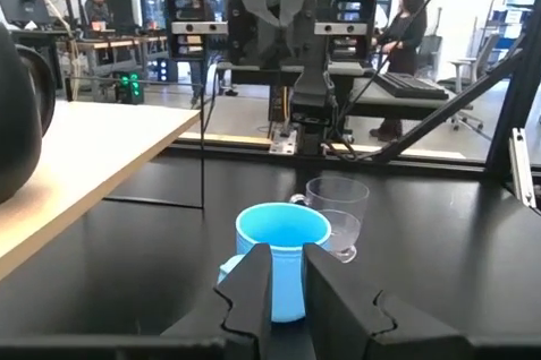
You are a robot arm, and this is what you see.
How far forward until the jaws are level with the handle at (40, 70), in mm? About 198 mm.
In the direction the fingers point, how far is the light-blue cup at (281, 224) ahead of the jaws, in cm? Around 24.3 cm to go.
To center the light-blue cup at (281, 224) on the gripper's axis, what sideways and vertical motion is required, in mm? Go 17 mm to the right and 96 mm down.
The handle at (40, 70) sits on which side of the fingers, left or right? For the handle at (40, 70), it's left.
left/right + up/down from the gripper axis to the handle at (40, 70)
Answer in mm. The sideways and vertical offset from the gripper's axis to the handle at (40, 70) is 174 mm to the left and 52 mm up.
